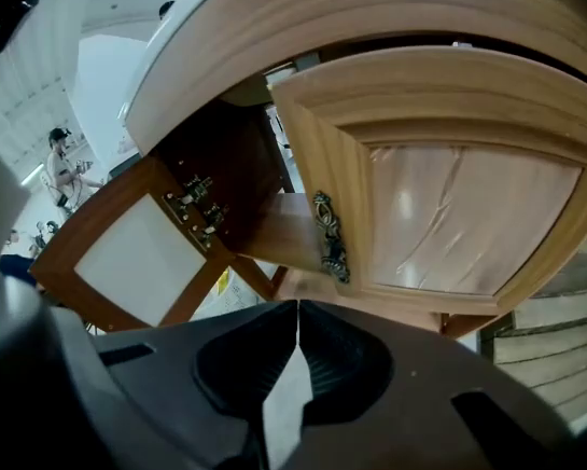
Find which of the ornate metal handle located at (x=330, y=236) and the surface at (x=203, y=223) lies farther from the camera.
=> The surface at (x=203, y=223).
